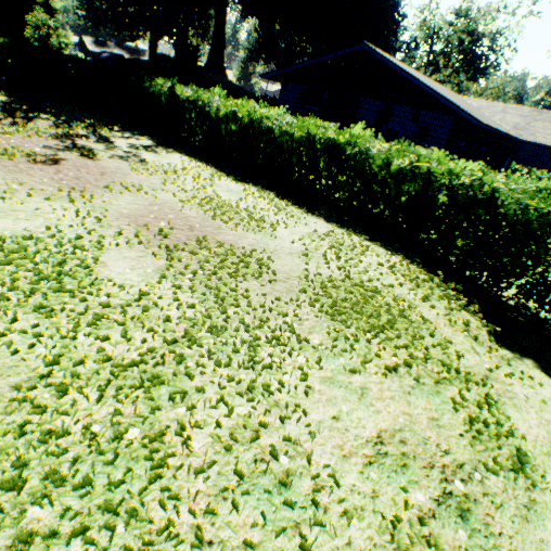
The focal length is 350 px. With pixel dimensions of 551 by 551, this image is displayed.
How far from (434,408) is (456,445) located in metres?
0.46

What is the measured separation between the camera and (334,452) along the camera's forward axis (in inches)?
133

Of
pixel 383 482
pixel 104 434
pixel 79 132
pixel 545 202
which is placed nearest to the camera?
pixel 104 434

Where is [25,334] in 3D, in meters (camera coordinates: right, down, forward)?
(-2.80, 0.66, 3.99)

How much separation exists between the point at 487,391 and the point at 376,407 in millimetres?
2364

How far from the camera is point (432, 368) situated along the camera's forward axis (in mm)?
4871

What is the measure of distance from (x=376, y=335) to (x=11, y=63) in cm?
2574

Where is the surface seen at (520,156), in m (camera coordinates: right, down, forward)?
(34.87, -16.96, 48.12)

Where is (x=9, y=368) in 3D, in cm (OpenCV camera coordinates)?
(-267, 93, 359)

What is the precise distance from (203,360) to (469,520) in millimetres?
3112

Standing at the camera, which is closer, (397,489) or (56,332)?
(397,489)

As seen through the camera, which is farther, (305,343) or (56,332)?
(305,343)

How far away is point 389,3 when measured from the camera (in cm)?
4417

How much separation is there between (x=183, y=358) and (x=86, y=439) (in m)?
1.17

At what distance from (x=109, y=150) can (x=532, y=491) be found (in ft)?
44.1

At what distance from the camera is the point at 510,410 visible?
5118 millimetres

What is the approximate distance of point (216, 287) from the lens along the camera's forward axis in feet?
17.6

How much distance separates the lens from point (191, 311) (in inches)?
188

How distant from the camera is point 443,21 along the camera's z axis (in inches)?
2367

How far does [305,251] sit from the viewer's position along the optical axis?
7.49 metres

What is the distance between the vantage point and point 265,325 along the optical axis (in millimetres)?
4822

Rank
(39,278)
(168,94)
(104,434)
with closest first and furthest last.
(104,434)
(39,278)
(168,94)

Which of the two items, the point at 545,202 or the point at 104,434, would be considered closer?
the point at 104,434
